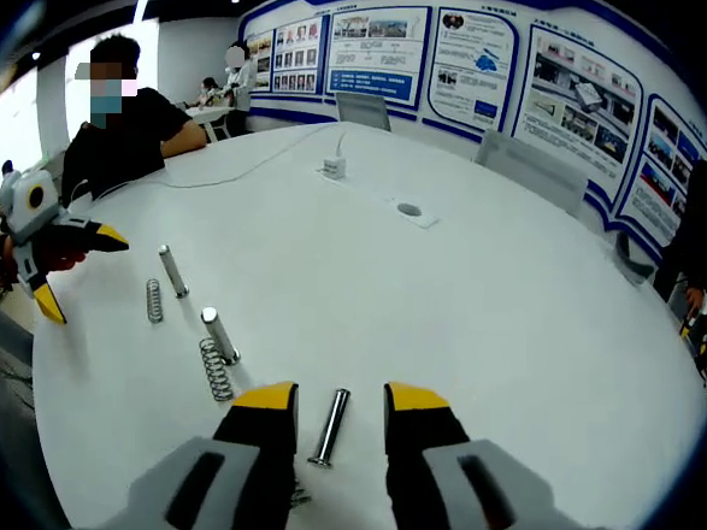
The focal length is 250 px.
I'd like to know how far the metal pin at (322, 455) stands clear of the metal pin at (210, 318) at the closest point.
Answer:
Roughly 7.8cm
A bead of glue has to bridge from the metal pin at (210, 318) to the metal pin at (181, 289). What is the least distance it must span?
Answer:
Roughly 8.6cm
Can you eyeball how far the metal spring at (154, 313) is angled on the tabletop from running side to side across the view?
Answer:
Roughly 54°
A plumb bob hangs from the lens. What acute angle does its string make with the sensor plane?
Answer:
Roughly 40°
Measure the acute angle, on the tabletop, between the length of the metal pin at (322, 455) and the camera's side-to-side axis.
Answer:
Roughly 78°
